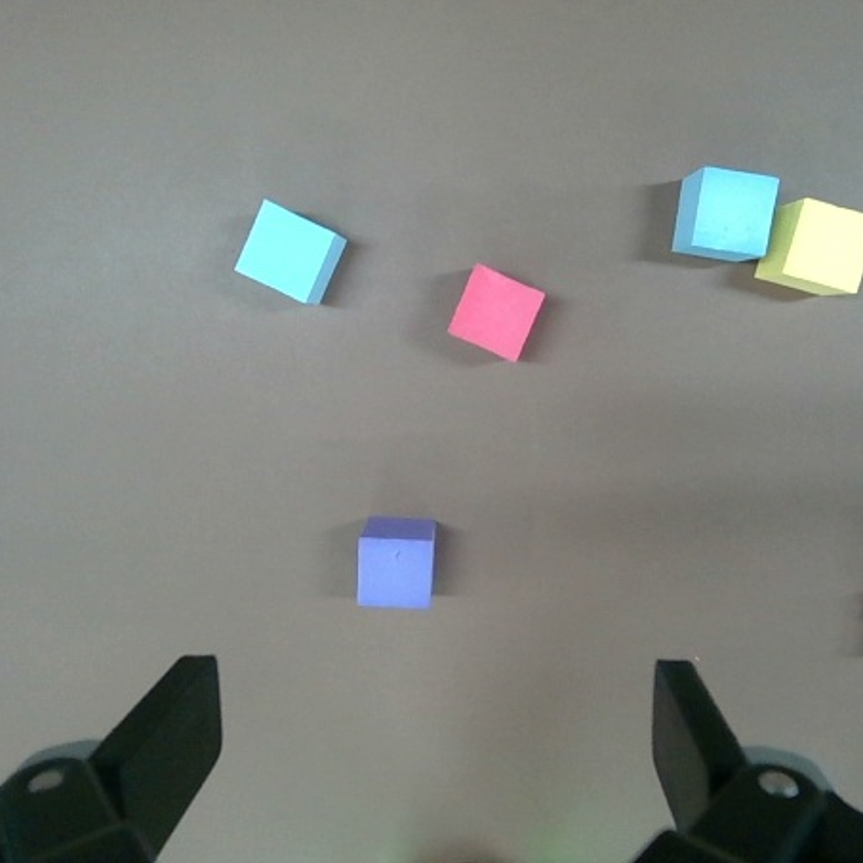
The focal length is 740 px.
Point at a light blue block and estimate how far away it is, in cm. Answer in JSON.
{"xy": [292, 254], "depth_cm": 56.8}
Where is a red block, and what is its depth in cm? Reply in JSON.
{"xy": [496, 315], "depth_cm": 57.6}
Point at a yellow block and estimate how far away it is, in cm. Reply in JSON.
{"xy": [822, 242], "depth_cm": 57.2}
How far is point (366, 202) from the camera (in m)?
0.622
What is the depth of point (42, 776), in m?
0.104
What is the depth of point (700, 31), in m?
0.606
